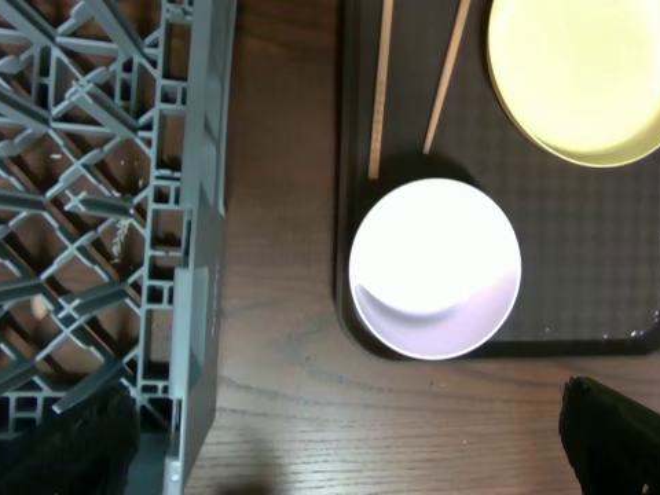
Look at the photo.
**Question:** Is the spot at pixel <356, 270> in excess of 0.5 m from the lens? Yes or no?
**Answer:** no

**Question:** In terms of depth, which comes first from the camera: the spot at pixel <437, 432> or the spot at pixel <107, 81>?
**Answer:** spot at pixel <107, 81>

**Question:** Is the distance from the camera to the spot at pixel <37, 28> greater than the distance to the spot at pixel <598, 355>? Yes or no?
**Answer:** no

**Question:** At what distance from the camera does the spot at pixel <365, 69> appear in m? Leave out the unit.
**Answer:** 0.329

